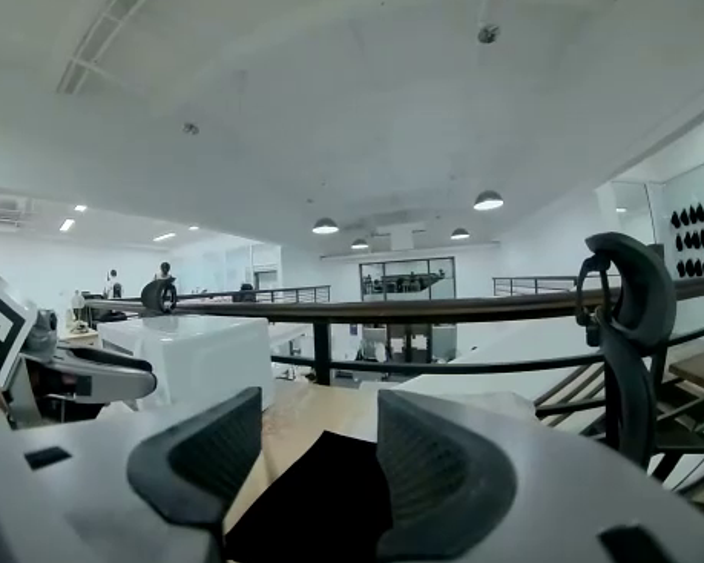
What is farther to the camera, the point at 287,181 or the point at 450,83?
the point at 287,181

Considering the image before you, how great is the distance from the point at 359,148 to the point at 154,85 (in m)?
2.930

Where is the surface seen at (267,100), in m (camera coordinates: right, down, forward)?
(-0.956, -2.199, 2.242)

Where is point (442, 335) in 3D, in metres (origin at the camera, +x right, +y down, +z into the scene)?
(2.672, 1.568, 6.658)

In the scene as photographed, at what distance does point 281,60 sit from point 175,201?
7.511ft

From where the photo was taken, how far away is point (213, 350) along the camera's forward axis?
15.67 inches

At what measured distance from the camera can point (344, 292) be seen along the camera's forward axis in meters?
7.445

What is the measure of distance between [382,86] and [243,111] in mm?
1739

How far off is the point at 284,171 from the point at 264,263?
111.03 inches

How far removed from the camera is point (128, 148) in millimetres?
1696

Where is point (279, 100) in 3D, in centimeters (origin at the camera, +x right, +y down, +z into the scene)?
(-81.3, -220.6, 228.4)

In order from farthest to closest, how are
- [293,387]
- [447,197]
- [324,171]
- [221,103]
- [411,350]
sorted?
[411,350], [447,197], [324,171], [221,103], [293,387]

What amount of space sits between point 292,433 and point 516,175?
5311 millimetres

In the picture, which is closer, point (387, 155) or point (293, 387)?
point (293, 387)

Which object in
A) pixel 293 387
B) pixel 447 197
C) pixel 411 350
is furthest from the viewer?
pixel 411 350

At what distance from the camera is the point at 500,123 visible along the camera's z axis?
2.766 meters

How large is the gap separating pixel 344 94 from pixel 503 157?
3009 millimetres

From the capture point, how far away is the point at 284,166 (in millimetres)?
3566

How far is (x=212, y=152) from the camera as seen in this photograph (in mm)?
2645

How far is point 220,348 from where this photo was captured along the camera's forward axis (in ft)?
1.354

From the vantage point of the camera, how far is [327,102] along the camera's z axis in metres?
2.444

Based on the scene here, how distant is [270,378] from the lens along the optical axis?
1.854 ft

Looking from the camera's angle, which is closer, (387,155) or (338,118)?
(338,118)
